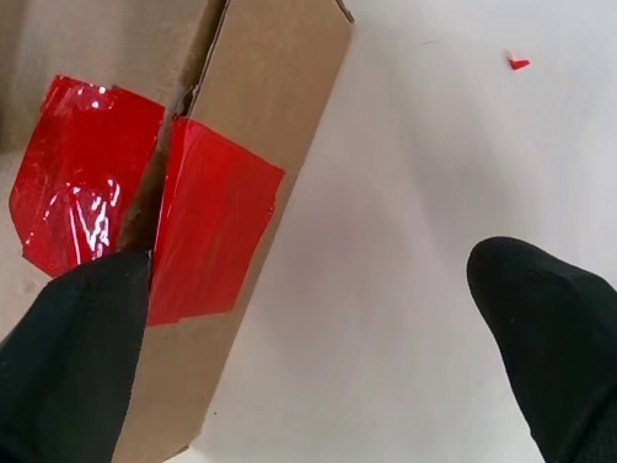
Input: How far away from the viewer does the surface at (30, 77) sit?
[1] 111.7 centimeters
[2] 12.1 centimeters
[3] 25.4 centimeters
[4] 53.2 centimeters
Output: 2
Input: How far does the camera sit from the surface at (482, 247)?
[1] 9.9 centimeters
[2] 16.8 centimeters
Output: 1
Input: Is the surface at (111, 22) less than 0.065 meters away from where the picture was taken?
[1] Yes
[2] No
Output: 2
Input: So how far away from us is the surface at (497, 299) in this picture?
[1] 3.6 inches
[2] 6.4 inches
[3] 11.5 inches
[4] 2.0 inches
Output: 1
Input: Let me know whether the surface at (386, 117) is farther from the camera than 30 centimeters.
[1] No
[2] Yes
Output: 1
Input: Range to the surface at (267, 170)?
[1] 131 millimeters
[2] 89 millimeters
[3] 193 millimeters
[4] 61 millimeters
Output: 1
